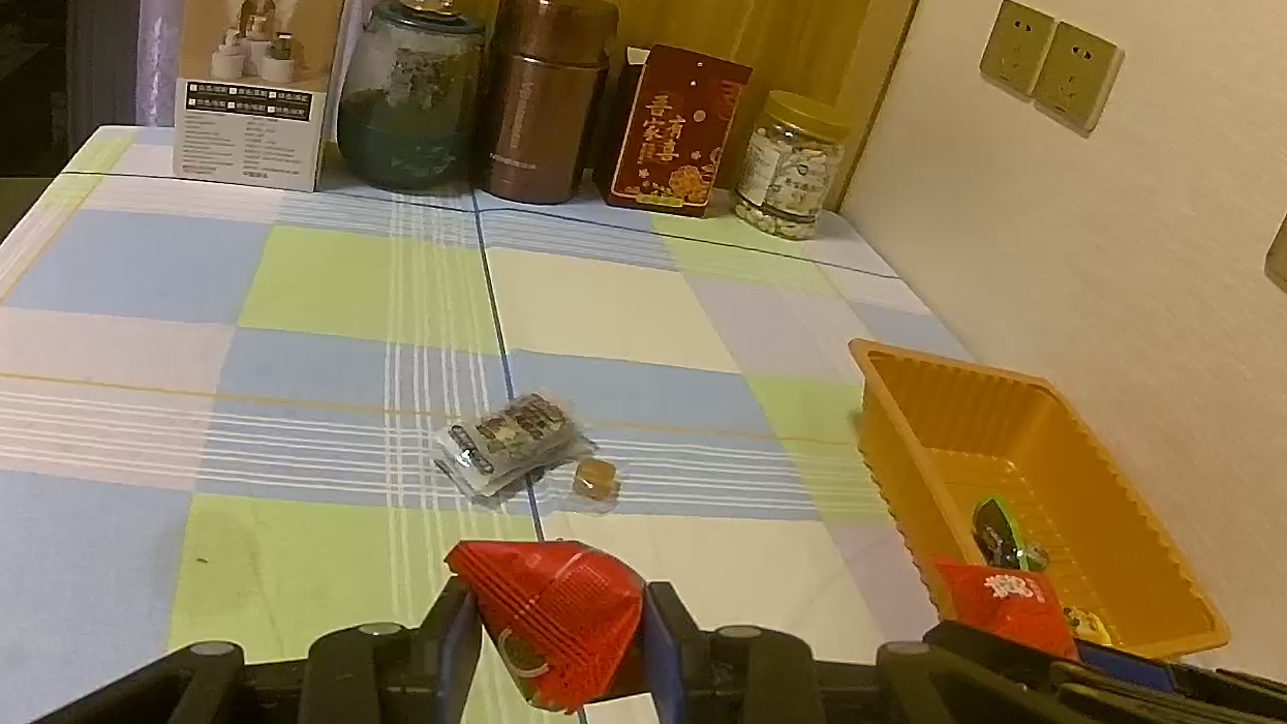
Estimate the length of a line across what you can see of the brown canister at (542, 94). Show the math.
Real span: about 10.0 cm
Edges: (488, 83), (596, 106)
Span in the image = sqrt((596 - 488)^2 + (106 - 83)^2) = 110 px
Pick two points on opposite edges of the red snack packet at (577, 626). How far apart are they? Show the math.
Real span: about 3.1 cm
Edges: (519, 542), (613, 677)
Span in the image = sqrt((613 - 519)^2 + (677 - 542)^2) = 165 px
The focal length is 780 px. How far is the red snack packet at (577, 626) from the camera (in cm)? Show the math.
Depth = focal length * real span / span in the image = 780 * 3.1 / 165 = 14.7 cm
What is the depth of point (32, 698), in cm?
24.0
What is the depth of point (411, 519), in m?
0.378
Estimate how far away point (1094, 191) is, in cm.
53.3
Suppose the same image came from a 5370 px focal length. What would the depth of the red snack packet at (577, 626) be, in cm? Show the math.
Depth = focal length * real span / span in the image = 5370 * 3.1 / 165 = 100.9 cm
